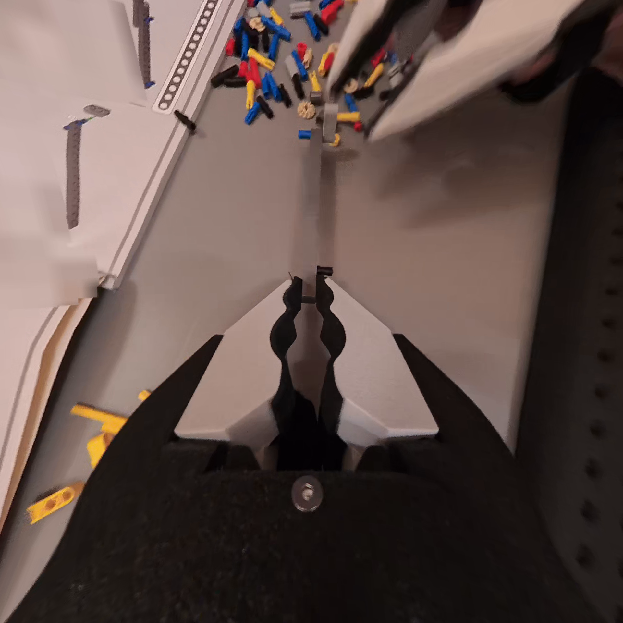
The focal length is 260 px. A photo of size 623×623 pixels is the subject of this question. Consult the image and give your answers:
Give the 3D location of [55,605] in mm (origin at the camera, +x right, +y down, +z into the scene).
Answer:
(-38, 44, 39)

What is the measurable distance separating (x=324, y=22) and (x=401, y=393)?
0.28 metres

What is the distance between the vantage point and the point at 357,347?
90 mm

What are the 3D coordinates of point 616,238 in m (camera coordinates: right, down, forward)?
(0.202, -0.048, 0.172)

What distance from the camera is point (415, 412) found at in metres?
0.07

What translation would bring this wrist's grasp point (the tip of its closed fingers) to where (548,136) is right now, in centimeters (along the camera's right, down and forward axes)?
(18.9, -12.6, 5.6)

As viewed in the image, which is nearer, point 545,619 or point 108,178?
point 545,619

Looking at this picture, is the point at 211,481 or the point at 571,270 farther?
the point at 571,270

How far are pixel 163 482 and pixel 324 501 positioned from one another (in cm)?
3.4

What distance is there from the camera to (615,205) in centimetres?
17.7

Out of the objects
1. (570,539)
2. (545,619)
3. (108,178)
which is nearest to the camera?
(545,619)

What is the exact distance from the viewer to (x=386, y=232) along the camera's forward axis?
18.3 cm

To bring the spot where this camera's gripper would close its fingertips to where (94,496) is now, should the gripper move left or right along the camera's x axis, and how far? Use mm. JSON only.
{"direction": "left", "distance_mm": 43}

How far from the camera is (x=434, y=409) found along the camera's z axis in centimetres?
7.0

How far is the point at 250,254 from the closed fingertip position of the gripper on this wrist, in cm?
5.0

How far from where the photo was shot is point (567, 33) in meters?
0.09

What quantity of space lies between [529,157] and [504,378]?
6.79 inches

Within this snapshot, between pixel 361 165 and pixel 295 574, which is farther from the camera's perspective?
pixel 361 165

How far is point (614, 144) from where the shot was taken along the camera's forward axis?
0.613 ft

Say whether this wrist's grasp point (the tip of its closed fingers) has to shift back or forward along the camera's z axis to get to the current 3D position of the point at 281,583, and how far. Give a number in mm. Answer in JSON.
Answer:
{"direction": "back", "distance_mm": 113}

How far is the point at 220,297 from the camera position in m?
0.17

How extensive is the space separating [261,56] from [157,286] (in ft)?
0.62

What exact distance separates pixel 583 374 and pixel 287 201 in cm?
21.2

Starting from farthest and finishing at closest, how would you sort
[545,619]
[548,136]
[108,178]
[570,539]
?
[548,136] > [108,178] > [570,539] > [545,619]

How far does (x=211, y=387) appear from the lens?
0.07 m

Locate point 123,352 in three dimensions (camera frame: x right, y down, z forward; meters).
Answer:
(-0.111, 0.024, 0.155)

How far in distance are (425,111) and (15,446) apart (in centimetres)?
23.3
